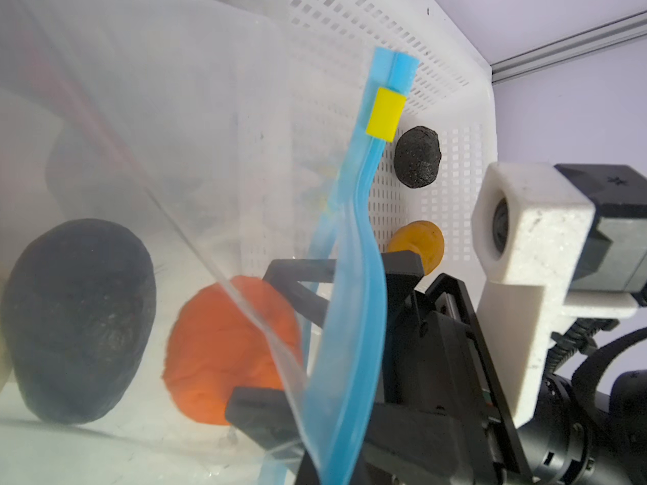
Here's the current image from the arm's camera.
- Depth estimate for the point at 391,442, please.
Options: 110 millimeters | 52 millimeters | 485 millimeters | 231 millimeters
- 110 millimeters
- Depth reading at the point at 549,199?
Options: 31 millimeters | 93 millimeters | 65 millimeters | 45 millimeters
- 93 millimeters
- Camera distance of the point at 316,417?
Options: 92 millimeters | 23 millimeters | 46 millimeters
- 92 millimeters
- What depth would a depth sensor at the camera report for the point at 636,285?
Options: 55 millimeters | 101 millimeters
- 101 millimeters
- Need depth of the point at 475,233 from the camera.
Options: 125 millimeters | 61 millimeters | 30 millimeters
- 125 millimeters
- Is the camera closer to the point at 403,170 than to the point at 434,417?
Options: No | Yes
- No
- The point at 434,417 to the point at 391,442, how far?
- 18 millimeters
